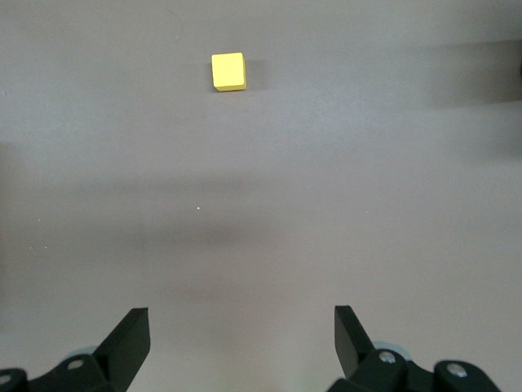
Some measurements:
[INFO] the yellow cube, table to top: 2.1 inches
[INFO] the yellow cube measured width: 2.0 inches
